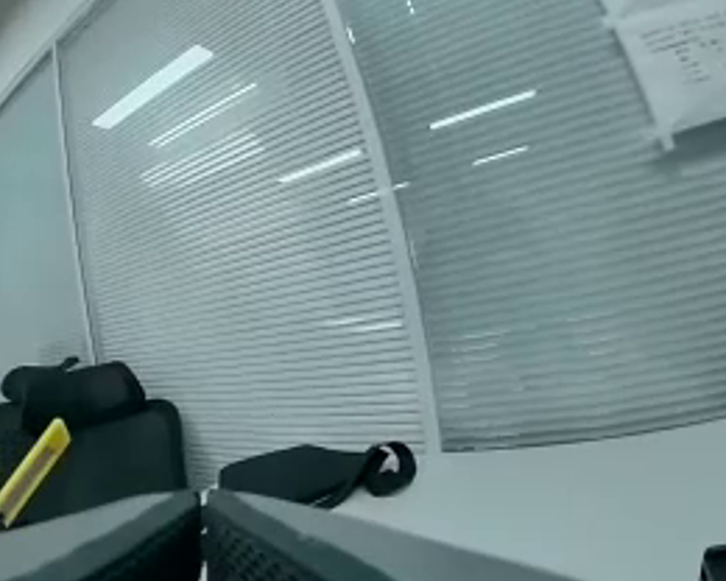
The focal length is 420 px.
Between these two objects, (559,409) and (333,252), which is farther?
(333,252)

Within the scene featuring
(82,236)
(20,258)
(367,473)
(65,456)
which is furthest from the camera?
(20,258)

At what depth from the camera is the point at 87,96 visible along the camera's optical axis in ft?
3.819

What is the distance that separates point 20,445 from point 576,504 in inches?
46.95

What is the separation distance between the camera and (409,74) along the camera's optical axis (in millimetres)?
853

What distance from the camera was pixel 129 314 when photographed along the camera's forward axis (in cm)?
113.0

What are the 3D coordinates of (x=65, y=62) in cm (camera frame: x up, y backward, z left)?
(89.6, -120.0, 105.3)

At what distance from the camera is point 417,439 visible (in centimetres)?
88.1

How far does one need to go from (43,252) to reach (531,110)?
1.591 m

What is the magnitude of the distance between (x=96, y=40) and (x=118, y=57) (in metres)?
0.180

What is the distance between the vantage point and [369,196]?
89.1 cm

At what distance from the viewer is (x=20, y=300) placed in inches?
52.62

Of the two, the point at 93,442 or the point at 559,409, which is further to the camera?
the point at 93,442

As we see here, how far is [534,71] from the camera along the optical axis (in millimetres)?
779

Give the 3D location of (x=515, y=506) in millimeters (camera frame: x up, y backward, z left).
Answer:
(-306, -604, -236)

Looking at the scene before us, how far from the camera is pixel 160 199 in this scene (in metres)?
1.071

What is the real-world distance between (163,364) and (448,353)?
0.764 metres

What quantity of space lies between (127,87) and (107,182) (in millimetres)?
317

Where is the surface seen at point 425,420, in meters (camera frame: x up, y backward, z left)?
(-0.258, -0.867, -0.133)

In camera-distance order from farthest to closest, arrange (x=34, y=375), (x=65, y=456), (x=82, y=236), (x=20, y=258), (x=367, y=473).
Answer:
1. (x=20, y=258)
2. (x=82, y=236)
3. (x=34, y=375)
4. (x=65, y=456)
5. (x=367, y=473)

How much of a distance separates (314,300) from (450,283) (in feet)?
0.954

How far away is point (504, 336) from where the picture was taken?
32.74 inches
